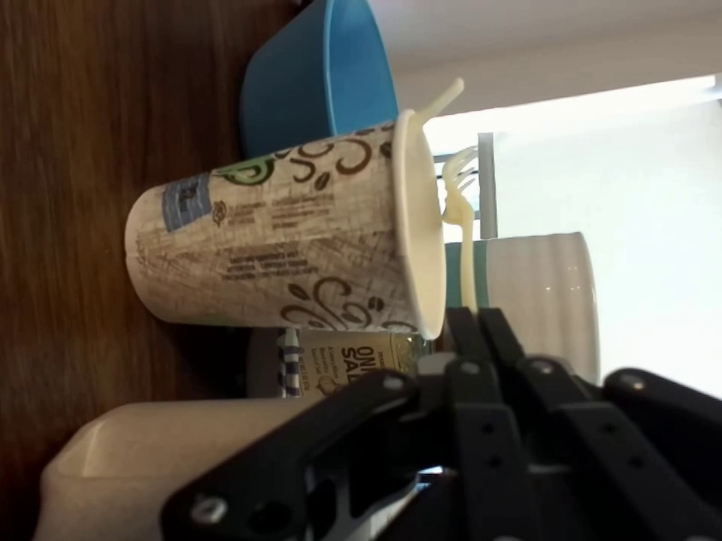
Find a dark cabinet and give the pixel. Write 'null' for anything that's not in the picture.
null
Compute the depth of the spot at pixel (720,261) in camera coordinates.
45.3 inches.
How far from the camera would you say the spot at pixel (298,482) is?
3.6 inches.
